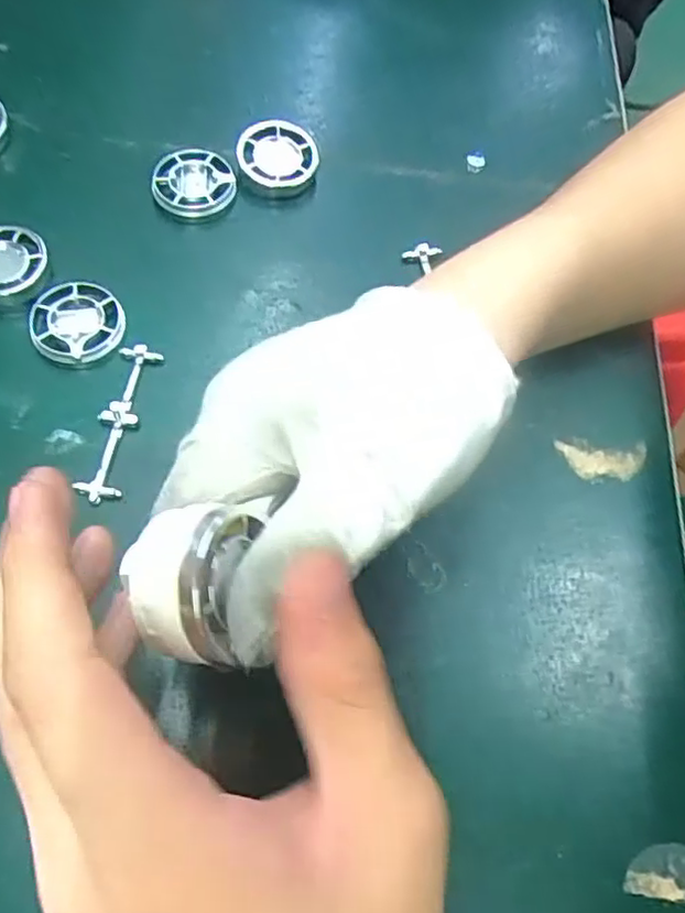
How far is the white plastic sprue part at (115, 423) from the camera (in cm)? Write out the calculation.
Opposite edges: (147, 347), (92, 505)
Actual size ≈ 6.8 cm
Size in pixels = √((147 − 92)² + (505 − 347)²) = 167 px
Focal length ≈ 710 px
Distance = focal length × actual size / size in pixels = 710 × 6.8 / 167 = 28.9 cm
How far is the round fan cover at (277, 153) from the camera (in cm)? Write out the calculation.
Opposite edges: (235, 157), (320, 157)
Actual size ≈ 4.1 cm
Size in pixels = 320 − 235 = 85 px
Distance = focal length × actual size / size in pixels = 710 × 4.1 / 85 = 34.2 cm
